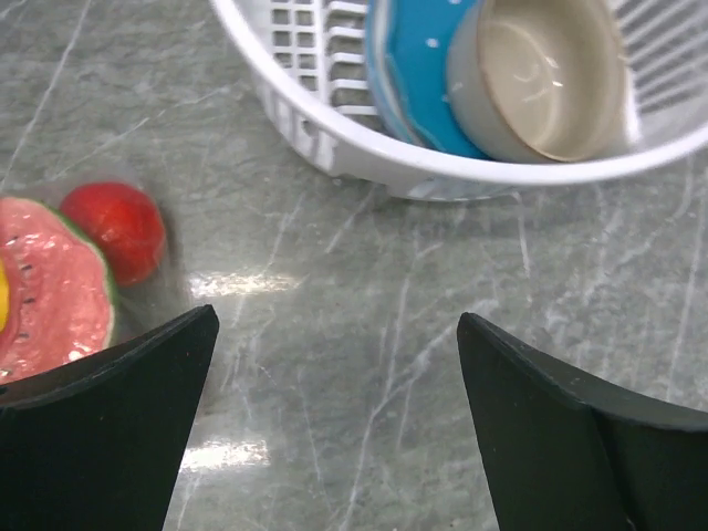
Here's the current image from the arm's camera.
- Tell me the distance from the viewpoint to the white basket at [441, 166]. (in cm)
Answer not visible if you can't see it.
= 24.7
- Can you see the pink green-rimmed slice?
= yes
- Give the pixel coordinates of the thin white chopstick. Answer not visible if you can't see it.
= not visible
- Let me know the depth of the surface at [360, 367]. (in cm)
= 38.6
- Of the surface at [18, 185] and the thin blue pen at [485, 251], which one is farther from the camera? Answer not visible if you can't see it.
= not visible
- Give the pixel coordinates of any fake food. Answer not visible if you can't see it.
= [113, 228]
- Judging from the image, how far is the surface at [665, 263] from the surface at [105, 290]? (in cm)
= 51.2
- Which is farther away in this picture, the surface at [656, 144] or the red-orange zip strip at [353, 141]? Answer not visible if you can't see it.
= not visible
